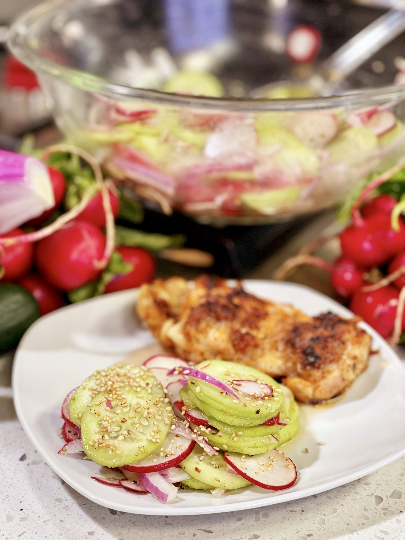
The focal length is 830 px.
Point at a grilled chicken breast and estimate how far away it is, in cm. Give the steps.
Location: (255, 334)
Edge pixels: (139, 298), (365, 366)
Span in the image = sqrt((365 - 139)^2 + (366 - 298)^2) = 236 px
True span ≈ 13.3 cm
Depth = focal length * true span / span in the image = 830 * 13.3 / 236 = 46.8 cm
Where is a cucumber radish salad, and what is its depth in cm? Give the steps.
Location: (183, 427)
Edge pixels: (63, 418), (295, 434)
Span in the image = sqrt((295 - 63)^2 + (434 - 418)^2) = 233 px
True span ≈ 10.9 cm
Depth = focal length * true span / span in the image = 830 * 10.9 / 233 = 38.8 cm
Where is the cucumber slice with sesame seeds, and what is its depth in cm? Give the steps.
Location: (227, 401)
Edge pixels: (188, 379), (279, 408)
Span in the image = sqrt((279 - 188)^2 + (408 - 379)^2) = 96 px
True span ≈ 4.5 cm
Depth = focal length * true span / span in the image = 830 * 4.5 / 96 = 38.9 cm
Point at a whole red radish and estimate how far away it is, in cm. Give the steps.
Location: (70, 255)
Edge pixels: (46, 280), (97, 227)
Span in the image = sqrt((97 - 46)^2 + (280 - 227)^2) = 74 px
True span ≈ 4.6 cm
Depth = focal length * true span / span in the image = 830 * 4.6 / 74 = 51.6 cm
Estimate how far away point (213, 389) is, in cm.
39.1
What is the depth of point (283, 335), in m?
0.465
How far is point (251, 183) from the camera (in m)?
0.516
